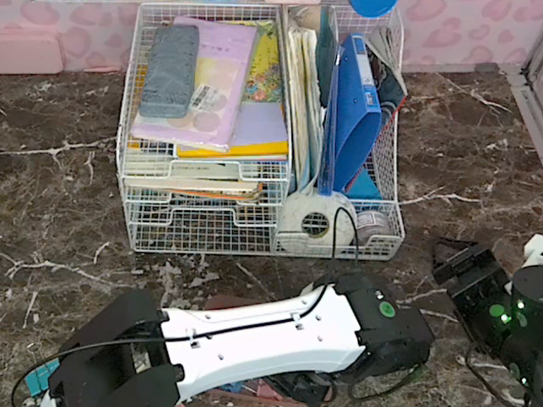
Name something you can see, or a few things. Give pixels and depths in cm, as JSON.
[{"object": "grey pencil pouch", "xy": [172, 64], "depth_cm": 89.6}, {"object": "pink purple notebook", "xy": [226, 50], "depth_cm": 95.3}, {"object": "clear jar of pins", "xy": [369, 225], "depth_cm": 94.2}, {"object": "blue file folder", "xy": [353, 106], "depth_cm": 91.4}]
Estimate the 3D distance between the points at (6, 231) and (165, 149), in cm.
33.8
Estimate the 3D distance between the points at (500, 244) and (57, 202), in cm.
71.4
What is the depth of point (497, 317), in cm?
65.4
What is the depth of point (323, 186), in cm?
92.1
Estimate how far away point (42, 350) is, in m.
0.889
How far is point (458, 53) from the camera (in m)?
1.246
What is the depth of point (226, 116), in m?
0.868
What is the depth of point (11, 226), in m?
1.021
